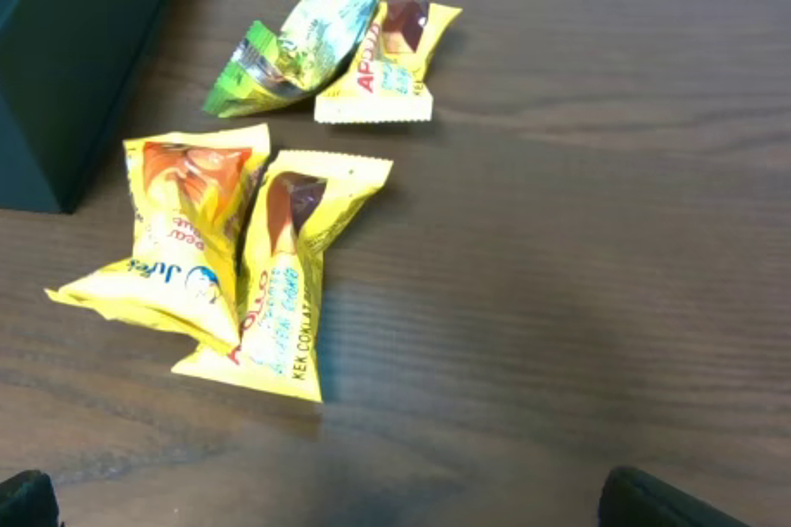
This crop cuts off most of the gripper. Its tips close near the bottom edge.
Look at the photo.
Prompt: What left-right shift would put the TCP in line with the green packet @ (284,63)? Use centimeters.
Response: Just about 1.8 centimeters to the left.

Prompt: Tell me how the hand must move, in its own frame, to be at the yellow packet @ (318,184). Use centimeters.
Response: You'd move 0.1 centimeters to the left, 2.4 centimeters up and 14.9 centimeters forward.

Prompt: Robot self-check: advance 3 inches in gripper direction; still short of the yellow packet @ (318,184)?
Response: Yes.

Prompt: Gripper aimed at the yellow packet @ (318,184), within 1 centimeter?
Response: No.

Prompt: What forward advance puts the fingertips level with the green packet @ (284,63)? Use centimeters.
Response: Roughly 21.0 centimeters ahead of the tips.

